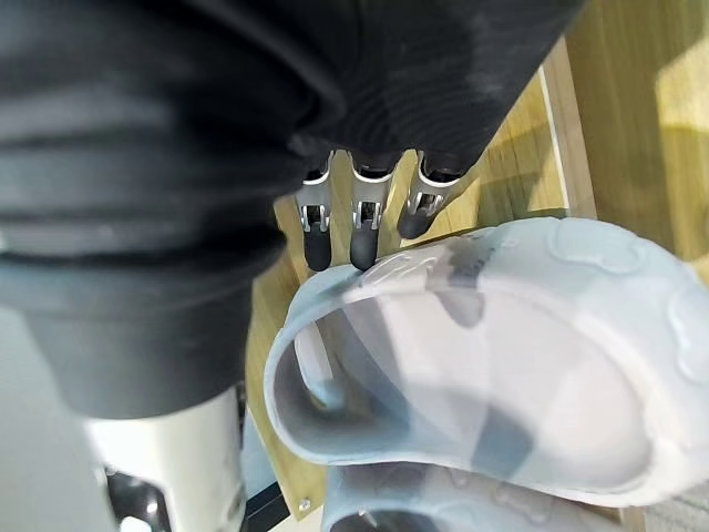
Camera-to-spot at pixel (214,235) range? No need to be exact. About 5 centimeters.
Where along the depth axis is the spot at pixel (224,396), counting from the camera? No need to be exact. Roughly 6 centimeters.
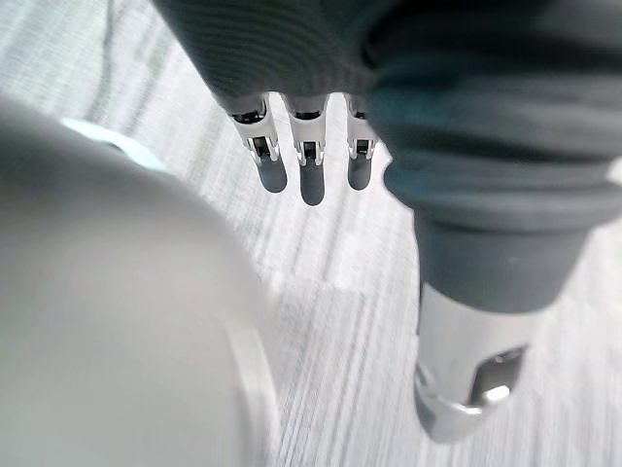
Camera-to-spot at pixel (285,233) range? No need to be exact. About 55 centimeters.
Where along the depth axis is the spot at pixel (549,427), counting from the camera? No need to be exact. Roughly 80 centimeters.
